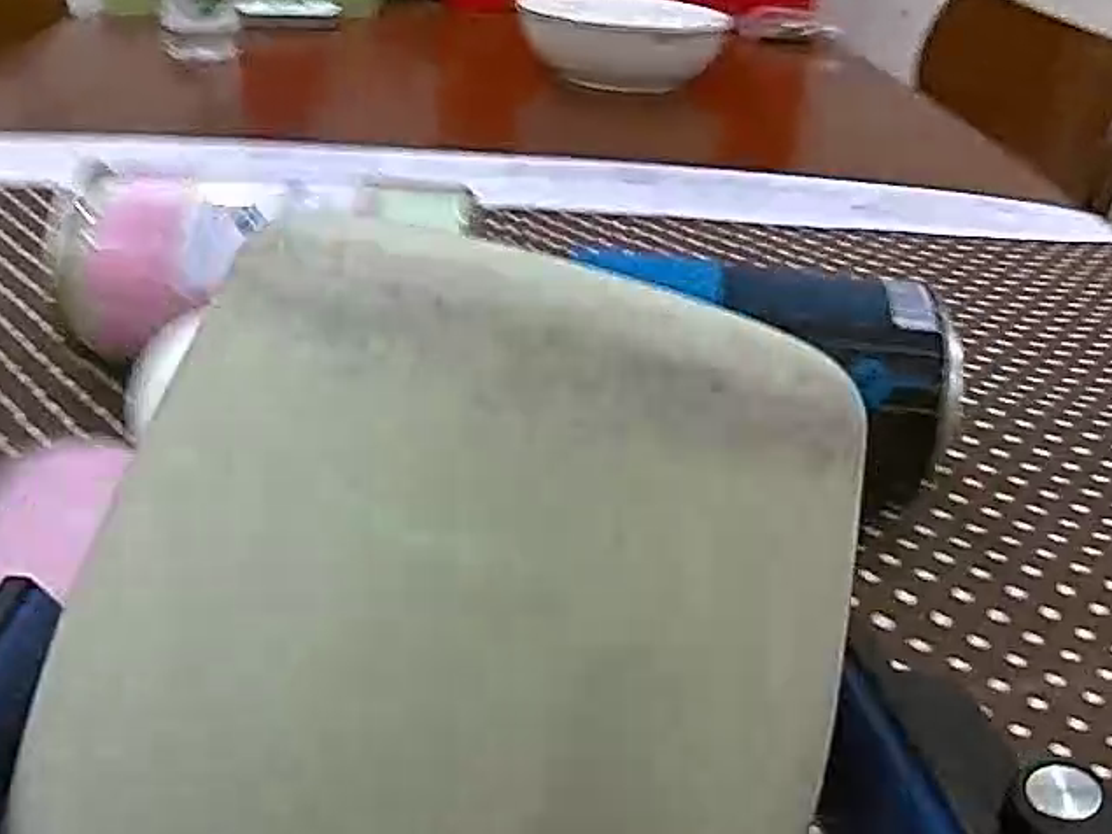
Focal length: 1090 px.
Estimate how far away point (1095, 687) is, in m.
0.219
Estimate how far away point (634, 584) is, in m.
0.079
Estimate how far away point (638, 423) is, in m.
0.082
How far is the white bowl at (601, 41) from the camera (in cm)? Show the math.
Real size ~ 14.8 cm
Edges: (526, 34), (720, 52)
Size in the image = sqrt((720 - 526)**2 + (52 - 34)**2) = 195 px
Depth = focal length * real size / size in the image = 1090 * 14.8 / 195 = 82.7 cm
